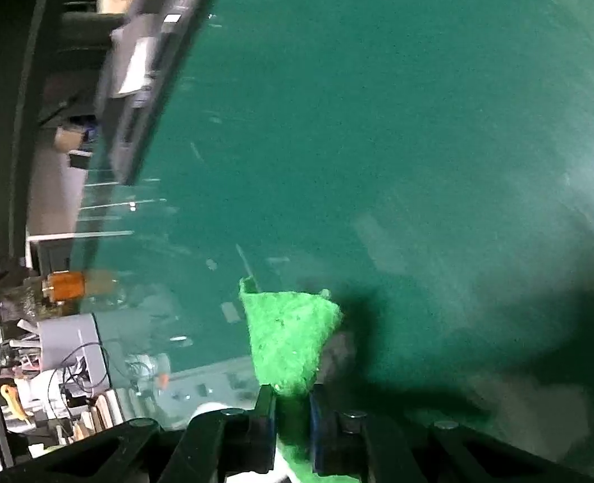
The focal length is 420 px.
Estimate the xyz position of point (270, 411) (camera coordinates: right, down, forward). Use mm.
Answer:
(-7, 47, 109)

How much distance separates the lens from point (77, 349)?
0.524 metres

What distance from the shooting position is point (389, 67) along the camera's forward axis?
165 mm

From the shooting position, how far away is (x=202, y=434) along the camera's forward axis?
3.17 inches

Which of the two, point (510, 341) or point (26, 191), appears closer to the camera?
point (510, 341)

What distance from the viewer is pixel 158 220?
0.346 metres

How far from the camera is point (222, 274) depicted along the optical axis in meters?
0.268

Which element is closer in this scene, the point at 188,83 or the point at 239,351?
the point at 239,351

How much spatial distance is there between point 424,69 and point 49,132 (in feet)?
6.982

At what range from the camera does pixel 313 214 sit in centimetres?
20.2

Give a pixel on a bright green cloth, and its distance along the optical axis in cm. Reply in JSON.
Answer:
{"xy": [289, 339], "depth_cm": 14.3}

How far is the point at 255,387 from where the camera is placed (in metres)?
0.243

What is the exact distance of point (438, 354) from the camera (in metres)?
0.150

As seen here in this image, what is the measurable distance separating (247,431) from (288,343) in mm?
49

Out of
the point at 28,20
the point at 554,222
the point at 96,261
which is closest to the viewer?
the point at 554,222

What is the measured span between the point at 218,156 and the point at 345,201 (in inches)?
4.55

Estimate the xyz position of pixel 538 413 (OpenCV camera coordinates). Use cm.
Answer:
(8.3, 5.6, 11.7)

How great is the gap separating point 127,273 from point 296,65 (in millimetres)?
302
